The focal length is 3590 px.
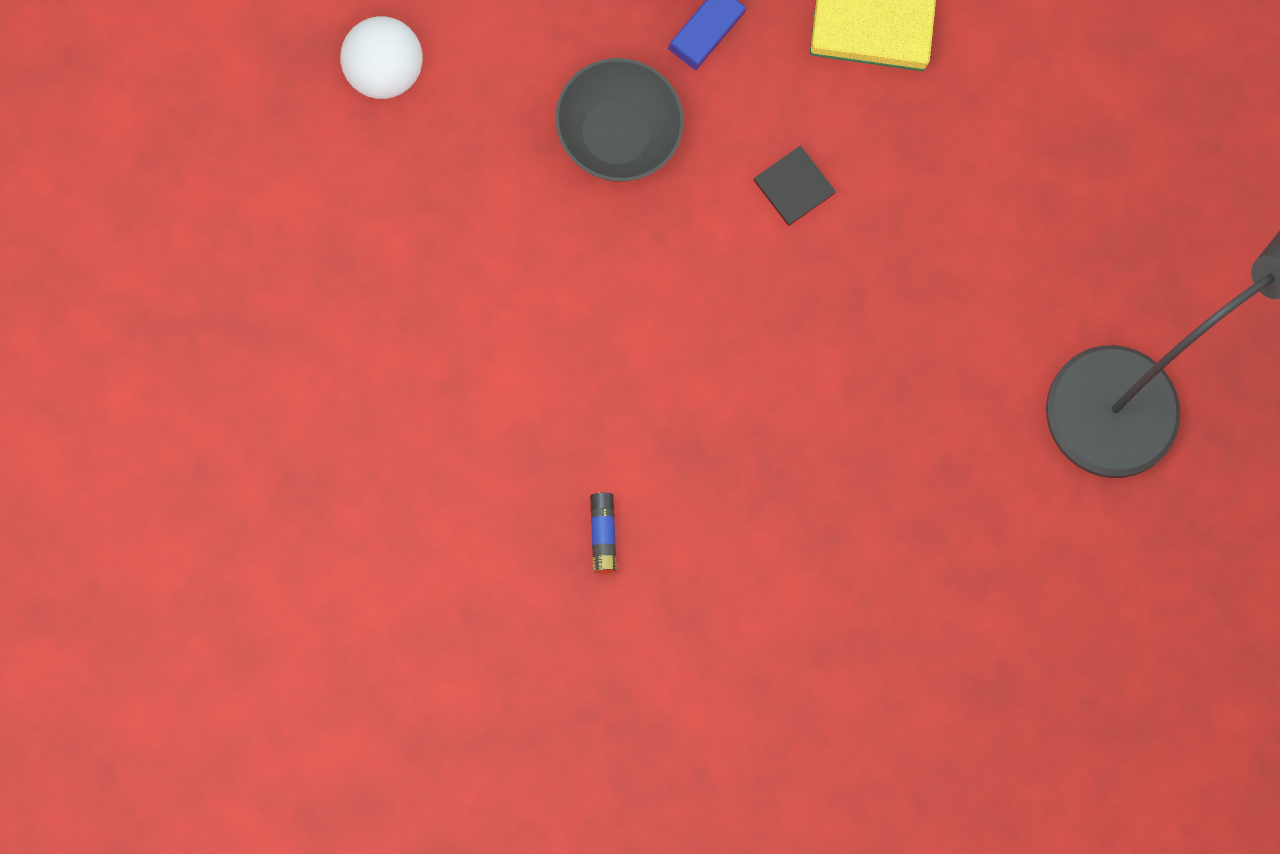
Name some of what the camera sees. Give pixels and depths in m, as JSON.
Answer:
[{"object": "block", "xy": [706, 30], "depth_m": 3.311}, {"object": "tile", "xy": [794, 185], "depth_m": 3.299}]

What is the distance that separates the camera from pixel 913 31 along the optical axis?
10.904 ft

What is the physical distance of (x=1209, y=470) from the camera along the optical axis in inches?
129.17

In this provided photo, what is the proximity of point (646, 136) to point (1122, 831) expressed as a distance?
0.77m

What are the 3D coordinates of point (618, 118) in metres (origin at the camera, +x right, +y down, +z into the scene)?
(-0.020, -0.284, 3.300)

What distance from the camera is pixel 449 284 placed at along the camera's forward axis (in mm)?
3254

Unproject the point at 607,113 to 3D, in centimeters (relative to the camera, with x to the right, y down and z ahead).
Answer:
(-3.0, -28.9, 330.0)

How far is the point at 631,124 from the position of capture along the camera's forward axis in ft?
10.83

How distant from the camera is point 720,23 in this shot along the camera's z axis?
331.4cm

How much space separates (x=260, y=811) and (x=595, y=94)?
723mm

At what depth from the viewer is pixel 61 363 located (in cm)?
320.4

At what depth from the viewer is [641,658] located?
3192 mm

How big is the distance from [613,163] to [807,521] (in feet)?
1.23

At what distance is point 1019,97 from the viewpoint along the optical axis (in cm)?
334.6

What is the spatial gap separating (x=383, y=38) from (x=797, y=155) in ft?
1.30
